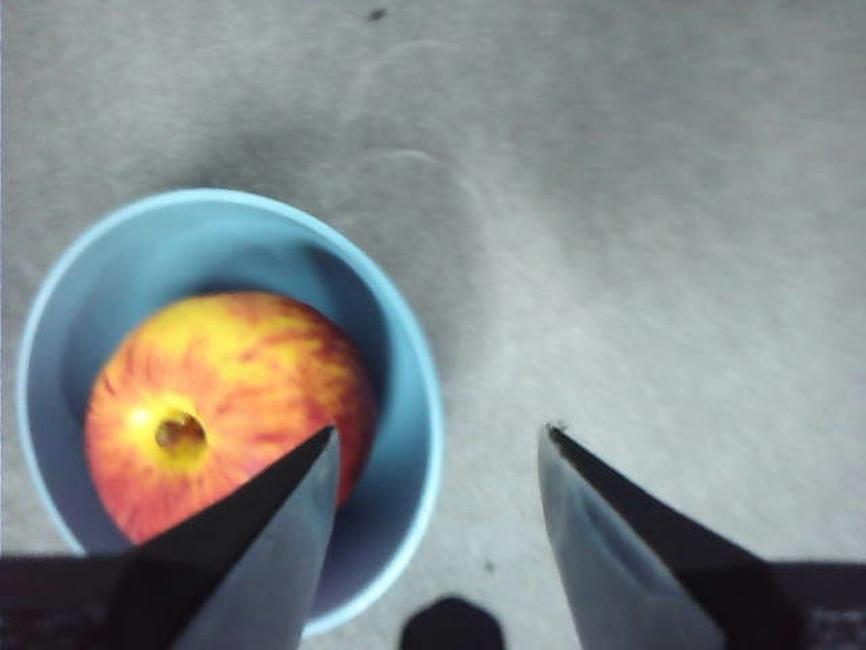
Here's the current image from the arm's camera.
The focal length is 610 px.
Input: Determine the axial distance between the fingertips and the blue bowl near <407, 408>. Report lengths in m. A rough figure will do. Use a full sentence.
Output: For the fingertips to be even with the blue bowl near <407, 408>, the arm must advance 0.04m.
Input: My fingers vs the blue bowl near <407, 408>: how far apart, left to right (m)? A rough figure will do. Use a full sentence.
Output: The sideways correction needed to align the end effector with the blue bowl near <407, 408> is 0.01m left.
